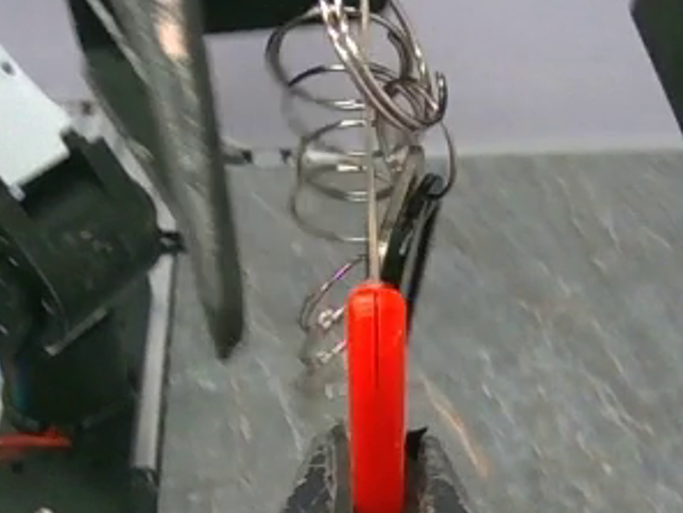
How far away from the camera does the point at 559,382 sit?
554 millimetres

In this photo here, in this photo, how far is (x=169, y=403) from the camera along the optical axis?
0.542 metres

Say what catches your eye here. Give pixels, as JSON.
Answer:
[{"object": "keyring", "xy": [372, 366]}]

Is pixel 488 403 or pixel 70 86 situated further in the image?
pixel 70 86

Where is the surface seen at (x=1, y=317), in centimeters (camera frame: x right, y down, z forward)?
(-14.6, 2.7, 43.9)

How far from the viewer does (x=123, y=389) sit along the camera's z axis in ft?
1.705

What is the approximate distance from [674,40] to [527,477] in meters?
0.362

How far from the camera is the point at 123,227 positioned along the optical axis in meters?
0.457

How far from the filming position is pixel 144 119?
0.178 m

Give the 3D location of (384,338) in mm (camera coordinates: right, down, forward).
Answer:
(5, 9, 108)

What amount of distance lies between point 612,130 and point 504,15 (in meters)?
0.141

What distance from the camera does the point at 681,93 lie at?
175 mm

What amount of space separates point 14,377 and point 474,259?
29.5 centimetres

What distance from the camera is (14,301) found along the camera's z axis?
0.430 meters

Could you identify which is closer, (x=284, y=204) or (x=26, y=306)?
(x=26, y=306)

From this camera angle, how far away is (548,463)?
0.510 m

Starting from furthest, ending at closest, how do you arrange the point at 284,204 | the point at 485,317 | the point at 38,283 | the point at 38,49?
the point at 38,49 → the point at 284,204 → the point at 485,317 → the point at 38,283
